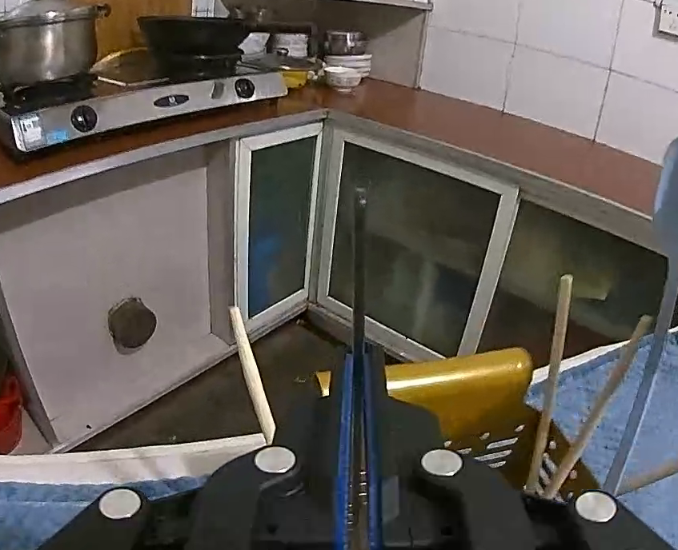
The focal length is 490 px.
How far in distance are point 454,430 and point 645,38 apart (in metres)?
1.47

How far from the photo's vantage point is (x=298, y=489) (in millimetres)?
78

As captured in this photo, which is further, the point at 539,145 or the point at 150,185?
the point at 539,145

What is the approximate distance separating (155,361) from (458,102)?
4.051 feet

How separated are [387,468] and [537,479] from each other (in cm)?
20.0

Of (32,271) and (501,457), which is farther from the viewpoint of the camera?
(32,271)

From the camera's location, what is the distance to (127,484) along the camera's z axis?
1.007 feet

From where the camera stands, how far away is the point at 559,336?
0.23 meters

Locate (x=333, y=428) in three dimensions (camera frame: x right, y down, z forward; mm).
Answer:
(-1, 30, 93)

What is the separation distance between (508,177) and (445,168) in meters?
0.16

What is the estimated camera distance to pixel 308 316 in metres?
1.65

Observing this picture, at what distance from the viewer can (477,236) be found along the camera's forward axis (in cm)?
114.8

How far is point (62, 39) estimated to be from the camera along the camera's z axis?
0.80 meters

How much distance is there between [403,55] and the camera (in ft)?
5.48

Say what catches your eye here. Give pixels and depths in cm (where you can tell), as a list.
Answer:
- yellow perforated utensil holder (461, 399): 21.6 cm
- thin dark utensil (359, 279)

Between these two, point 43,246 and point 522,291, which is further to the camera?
point 522,291

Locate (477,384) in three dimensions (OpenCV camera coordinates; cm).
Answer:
(6.3, 5.0, 21.6)

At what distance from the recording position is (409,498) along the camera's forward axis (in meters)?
0.08
